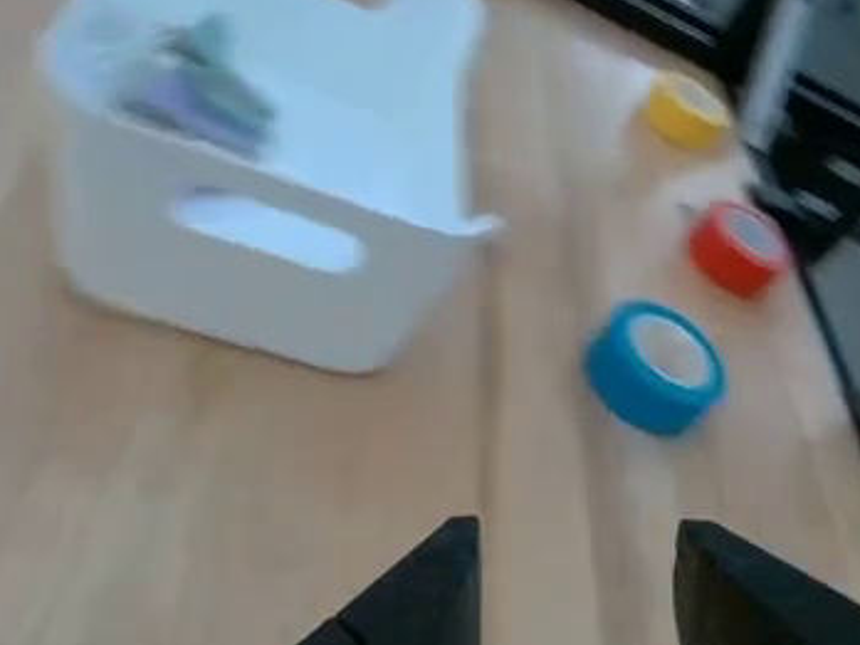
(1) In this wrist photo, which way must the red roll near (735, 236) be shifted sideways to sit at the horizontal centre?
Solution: Left
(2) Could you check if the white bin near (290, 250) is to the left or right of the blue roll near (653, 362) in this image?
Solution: Left
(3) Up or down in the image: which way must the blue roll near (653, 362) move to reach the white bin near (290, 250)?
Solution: Up
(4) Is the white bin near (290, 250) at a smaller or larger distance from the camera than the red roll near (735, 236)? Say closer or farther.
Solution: Closer
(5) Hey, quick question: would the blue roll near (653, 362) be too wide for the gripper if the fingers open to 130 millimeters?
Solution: Nope
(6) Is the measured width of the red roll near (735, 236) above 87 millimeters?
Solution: Nope
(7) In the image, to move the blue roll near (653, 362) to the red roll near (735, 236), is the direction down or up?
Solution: Up
